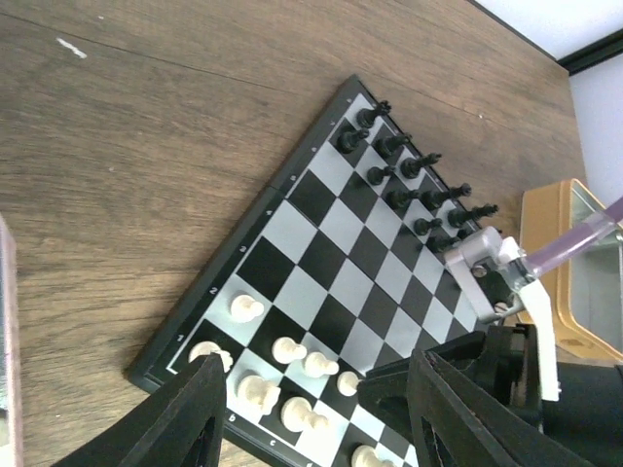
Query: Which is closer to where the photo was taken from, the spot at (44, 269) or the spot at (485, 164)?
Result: the spot at (44, 269)
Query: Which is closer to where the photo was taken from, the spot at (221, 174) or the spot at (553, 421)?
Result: the spot at (553, 421)
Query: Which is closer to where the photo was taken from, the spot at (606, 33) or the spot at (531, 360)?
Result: the spot at (531, 360)
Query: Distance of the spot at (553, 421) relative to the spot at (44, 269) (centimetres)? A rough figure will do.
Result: 25 centimeters
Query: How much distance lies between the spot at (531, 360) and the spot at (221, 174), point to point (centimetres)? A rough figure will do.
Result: 21 centimeters
